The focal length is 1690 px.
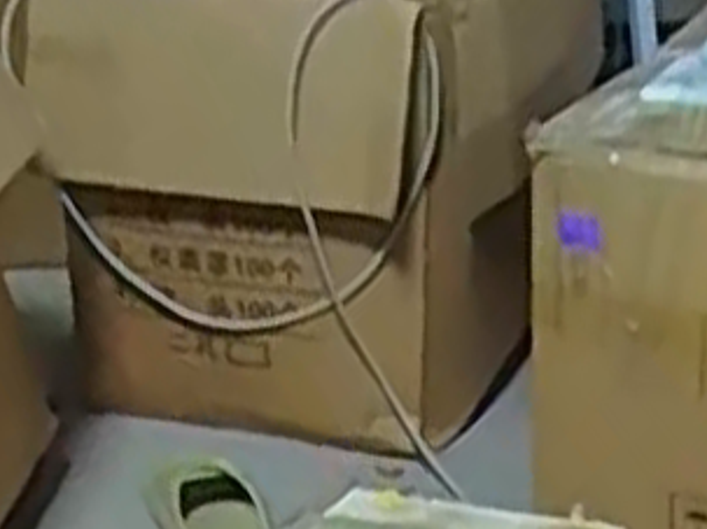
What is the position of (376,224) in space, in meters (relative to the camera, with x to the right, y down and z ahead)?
(0.022, -0.038, 1.631)

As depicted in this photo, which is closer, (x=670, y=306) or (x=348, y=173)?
(x=670, y=306)

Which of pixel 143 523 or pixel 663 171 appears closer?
pixel 663 171

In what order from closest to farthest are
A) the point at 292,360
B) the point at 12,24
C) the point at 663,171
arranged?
the point at 663,171 → the point at 12,24 → the point at 292,360

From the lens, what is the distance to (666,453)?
141.5 cm

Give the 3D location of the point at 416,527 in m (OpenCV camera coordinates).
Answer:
(0.046, 0.194, 1.237)

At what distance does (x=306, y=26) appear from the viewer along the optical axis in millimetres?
1564

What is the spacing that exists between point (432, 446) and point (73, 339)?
0.406 meters

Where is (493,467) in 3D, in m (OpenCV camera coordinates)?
(0.147, 0.214, 1.774)

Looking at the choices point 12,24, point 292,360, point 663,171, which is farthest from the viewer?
point 292,360

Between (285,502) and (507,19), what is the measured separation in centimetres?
51.8

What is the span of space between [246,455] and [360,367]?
14.7 centimetres

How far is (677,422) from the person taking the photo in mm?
1407

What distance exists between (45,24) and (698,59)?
61.4 centimetres

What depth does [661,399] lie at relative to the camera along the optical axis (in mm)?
1406

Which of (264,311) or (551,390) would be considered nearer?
(551,390)

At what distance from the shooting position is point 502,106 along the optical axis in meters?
1.648

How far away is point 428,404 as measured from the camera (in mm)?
1740

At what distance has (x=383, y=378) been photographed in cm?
171.9

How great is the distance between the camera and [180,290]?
1696 millimetres

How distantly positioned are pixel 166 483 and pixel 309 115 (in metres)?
0.373

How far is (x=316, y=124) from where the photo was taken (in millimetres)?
1588

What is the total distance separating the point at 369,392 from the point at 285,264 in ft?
0.557
